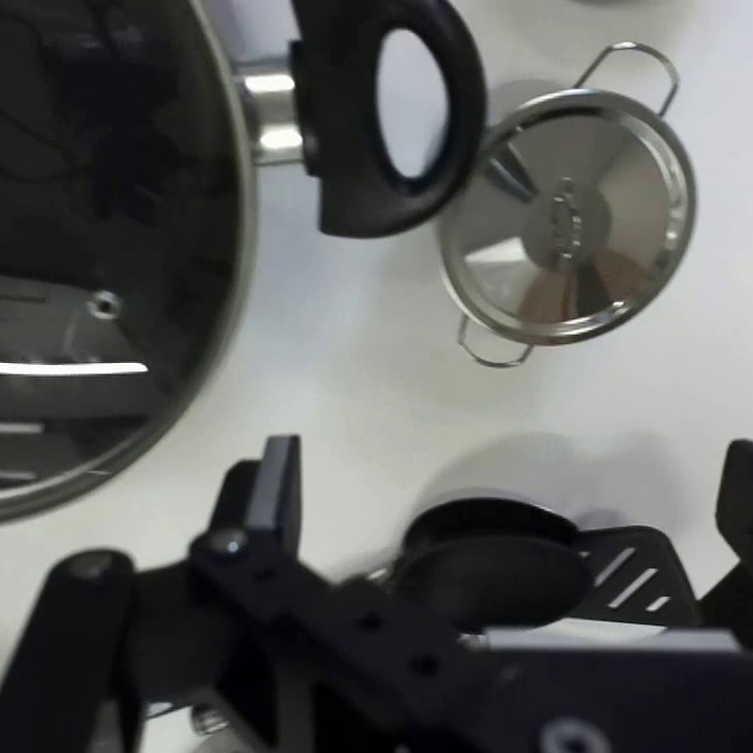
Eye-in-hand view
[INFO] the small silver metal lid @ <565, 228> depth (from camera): 32 centimetres
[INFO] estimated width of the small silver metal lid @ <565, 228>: 11 centimetres
